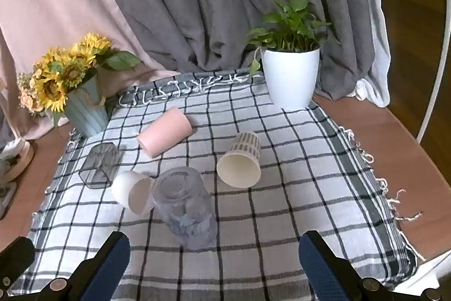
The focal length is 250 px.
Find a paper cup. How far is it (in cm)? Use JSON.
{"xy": [238, 167], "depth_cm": 40.1}
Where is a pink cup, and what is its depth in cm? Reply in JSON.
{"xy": [171, 128], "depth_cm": 50.2}
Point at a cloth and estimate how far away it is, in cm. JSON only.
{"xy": [317, 182], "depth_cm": 40.1}
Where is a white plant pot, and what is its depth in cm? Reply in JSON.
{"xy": [290, 74], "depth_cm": 49.2}
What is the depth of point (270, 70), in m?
0.517
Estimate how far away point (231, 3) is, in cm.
50.5
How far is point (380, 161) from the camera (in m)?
0.409
